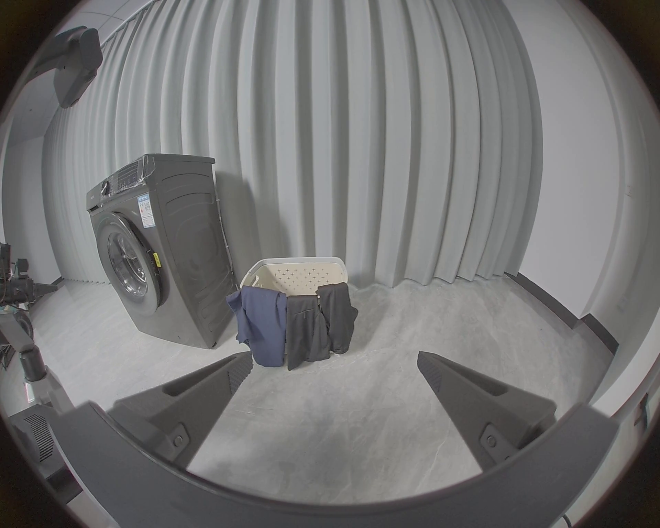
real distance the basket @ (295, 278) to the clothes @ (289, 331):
294 millimeters
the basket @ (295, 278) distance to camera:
825 millimeters
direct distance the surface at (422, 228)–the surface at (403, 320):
575 millimeters
